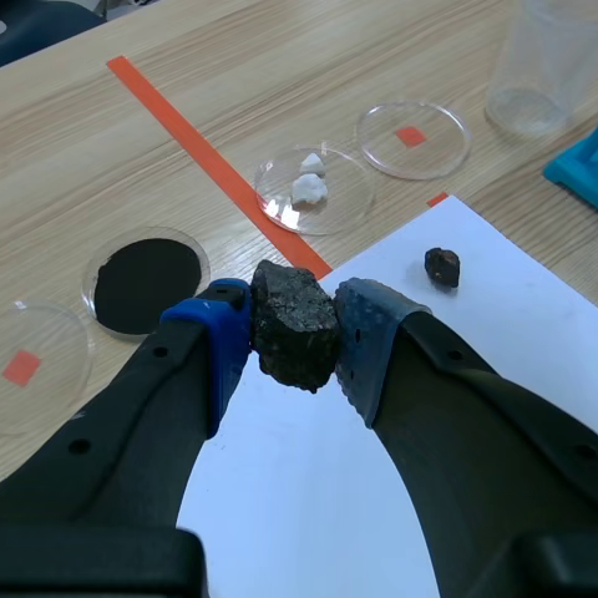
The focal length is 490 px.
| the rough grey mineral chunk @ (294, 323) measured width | 1in. |
